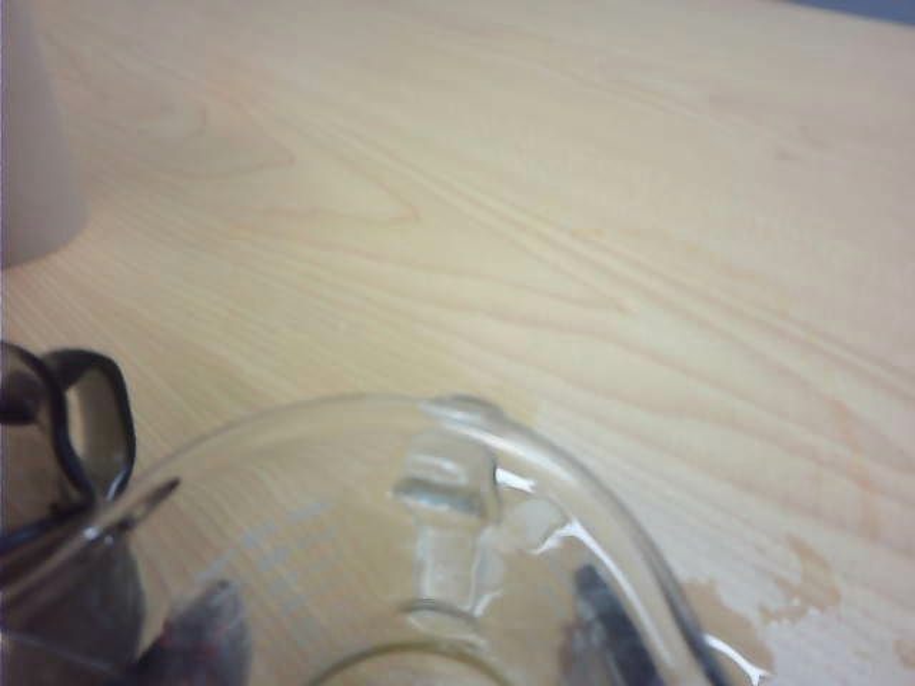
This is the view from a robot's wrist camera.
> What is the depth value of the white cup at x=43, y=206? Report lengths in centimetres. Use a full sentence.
In camera coordinates, the white cup at x=43, y=206 has a depth of 22.9 centimetres.
